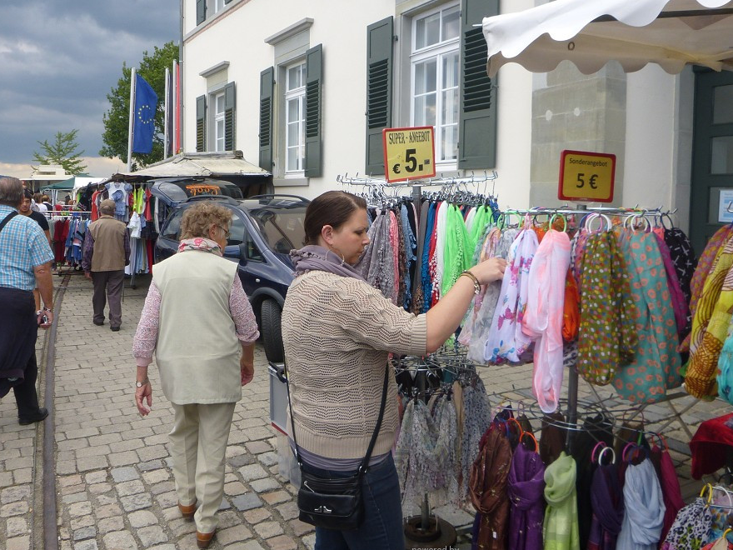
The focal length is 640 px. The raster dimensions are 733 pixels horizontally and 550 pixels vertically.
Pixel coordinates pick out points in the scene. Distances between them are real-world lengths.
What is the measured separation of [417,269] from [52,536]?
2.47 meters

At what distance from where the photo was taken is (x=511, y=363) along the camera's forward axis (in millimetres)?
2787

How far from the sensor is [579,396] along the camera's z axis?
5272mm

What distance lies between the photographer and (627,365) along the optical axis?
8.63 feet

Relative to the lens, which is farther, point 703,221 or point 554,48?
point 703,221

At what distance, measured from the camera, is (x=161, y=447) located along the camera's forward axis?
4.78 m

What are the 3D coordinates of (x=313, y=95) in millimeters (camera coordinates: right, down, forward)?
(-893, -3027, 10704)

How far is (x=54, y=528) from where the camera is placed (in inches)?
141

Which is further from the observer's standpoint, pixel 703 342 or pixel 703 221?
pixel 703 221

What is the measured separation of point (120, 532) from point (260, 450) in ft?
4.14

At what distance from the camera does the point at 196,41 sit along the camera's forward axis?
1605 centimetres

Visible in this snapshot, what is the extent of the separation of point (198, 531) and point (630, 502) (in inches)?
84.7

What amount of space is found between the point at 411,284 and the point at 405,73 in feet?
19.3

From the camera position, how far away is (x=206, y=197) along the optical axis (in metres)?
9.53

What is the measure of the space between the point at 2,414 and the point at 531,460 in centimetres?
465

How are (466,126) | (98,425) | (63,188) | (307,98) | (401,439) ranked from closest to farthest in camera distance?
(401,439)
(98,425)
(466,126)
(307,98)
(63,188)

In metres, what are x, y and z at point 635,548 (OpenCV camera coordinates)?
(1.03, 1.04, 2.52)

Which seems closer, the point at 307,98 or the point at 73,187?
the point at 307,98

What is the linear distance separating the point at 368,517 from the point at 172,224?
7.89 metres

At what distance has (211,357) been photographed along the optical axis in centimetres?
341

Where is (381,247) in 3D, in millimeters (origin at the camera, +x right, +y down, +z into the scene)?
(85, -152, 3578)

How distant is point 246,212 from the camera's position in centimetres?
768

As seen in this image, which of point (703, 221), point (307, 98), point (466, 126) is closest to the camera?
point (703, 221)
